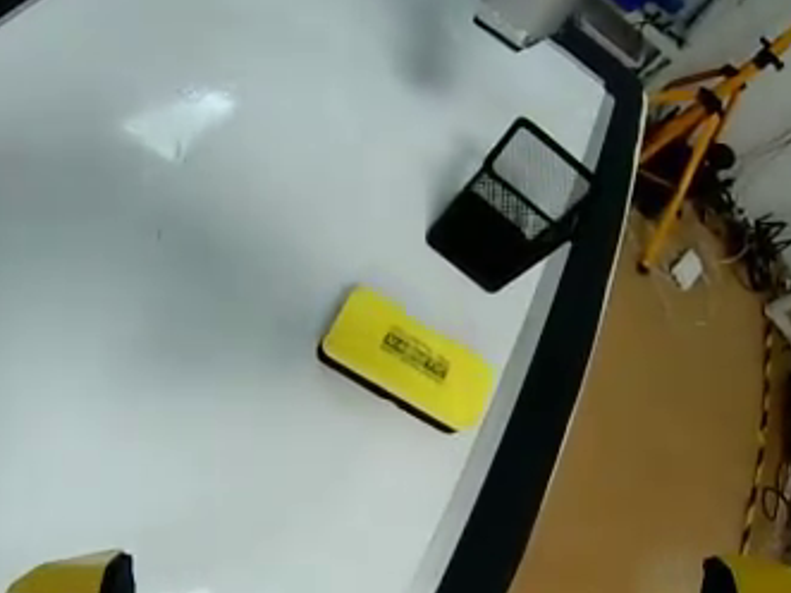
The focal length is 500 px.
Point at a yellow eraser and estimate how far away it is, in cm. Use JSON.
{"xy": [376, 345], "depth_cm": 30.8}
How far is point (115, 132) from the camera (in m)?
0.302
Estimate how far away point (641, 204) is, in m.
1.840
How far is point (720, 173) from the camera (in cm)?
210.1
